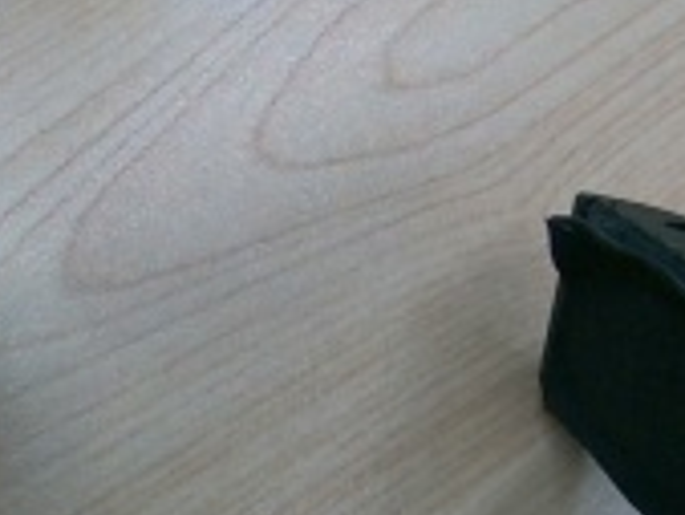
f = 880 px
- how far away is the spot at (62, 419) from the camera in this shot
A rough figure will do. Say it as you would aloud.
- Five inches.
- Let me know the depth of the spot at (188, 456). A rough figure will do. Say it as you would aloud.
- Five inches.
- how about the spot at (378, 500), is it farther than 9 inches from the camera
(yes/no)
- No.
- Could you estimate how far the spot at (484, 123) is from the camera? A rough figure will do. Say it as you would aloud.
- Six inches.
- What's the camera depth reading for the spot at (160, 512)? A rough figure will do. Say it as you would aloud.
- Five inches.
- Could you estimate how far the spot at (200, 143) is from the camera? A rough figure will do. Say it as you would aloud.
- Six inches.
